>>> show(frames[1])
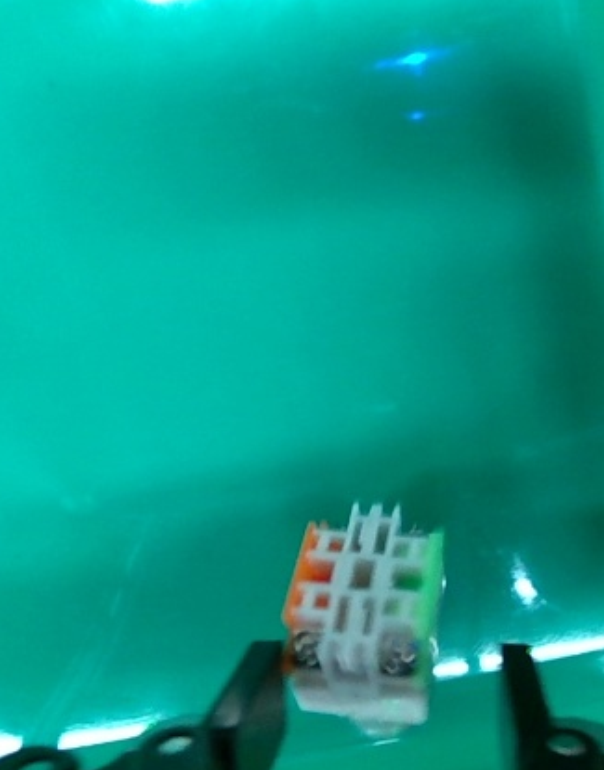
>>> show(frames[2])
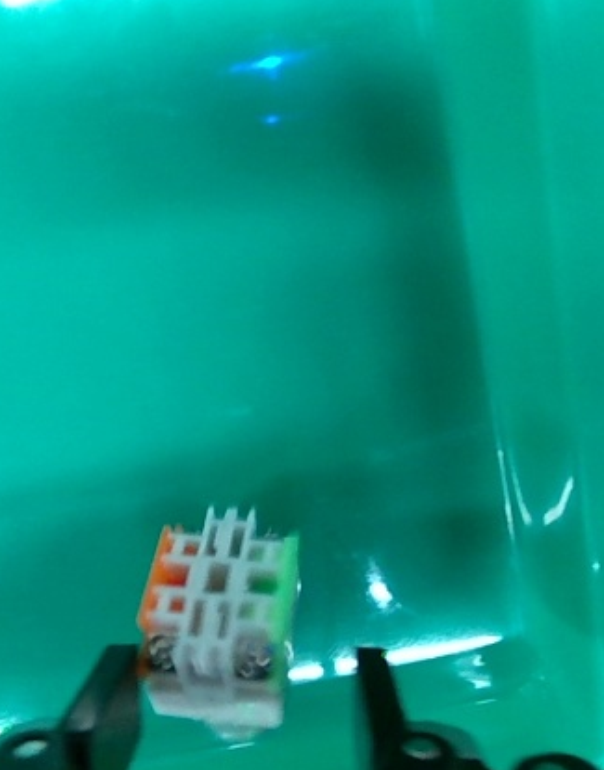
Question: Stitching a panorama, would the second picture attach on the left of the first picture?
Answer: no

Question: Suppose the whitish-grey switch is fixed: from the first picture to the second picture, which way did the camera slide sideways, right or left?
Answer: right

